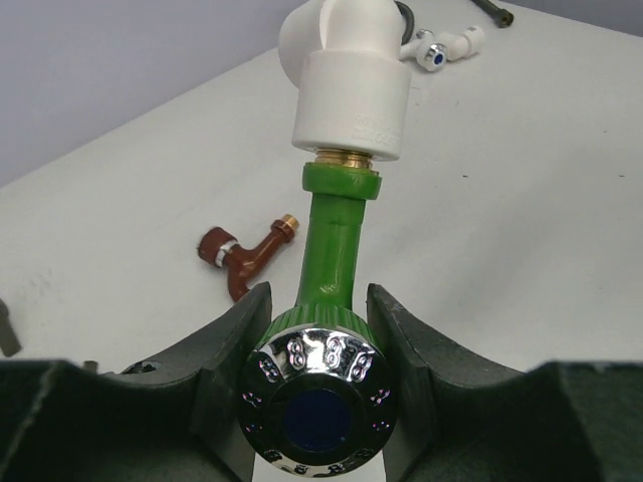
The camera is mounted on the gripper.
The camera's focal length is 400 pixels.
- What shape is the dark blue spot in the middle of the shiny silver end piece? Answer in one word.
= Round
- Give me the range from the camera to the surface at x=259, y=288. (Unit: inches) No need to be exact. Just the number.
= 5
- is the surface at x=61, y=317 further away than 37 inches from cam
Yes or no?
= No
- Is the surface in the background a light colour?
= Yes, the surface is white.
- What's the distance between the surface at x=123, y=247 and the white elbow fitting at x=347, y=90 (inches)? No need to be exact. Just the number.
= 16
- Does the camera see the white elbow fitting at x=347, y=90 at a greater distance than the surface at x=253, y=91? Yes or no?
= No
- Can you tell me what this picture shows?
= Black gripper fingers hold a green tap-like part with a shiny silver end, joined to a white pipe fitting, above a white surface where a brown tap-like part and other fittings lie.
